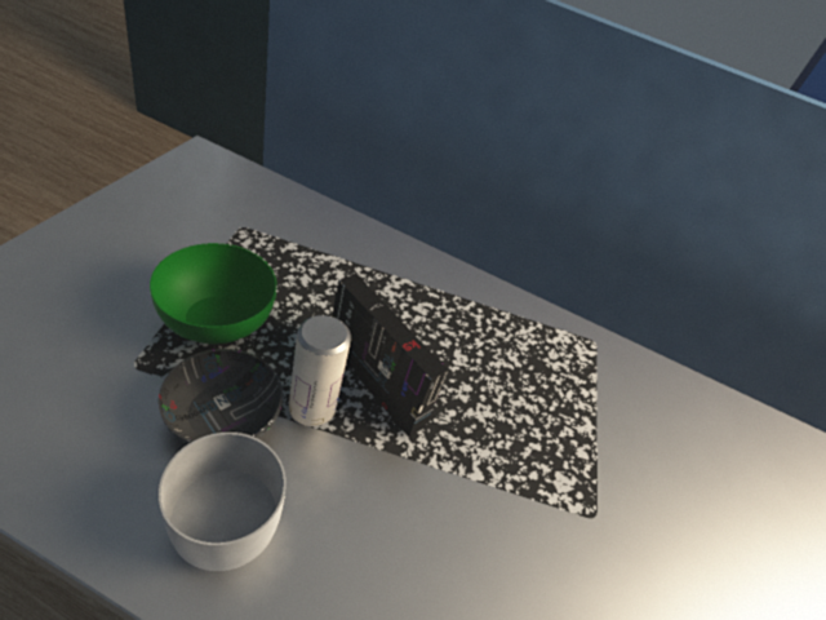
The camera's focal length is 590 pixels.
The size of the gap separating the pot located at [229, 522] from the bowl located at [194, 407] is 5 millimeters.
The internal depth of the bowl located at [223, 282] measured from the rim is 61 millimeters.
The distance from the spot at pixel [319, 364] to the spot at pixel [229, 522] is 173 millimeters.
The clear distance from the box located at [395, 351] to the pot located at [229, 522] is 159 millimeters.
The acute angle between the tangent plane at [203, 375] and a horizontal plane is 44 degrees.
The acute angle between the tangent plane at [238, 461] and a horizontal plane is 85 degrees.
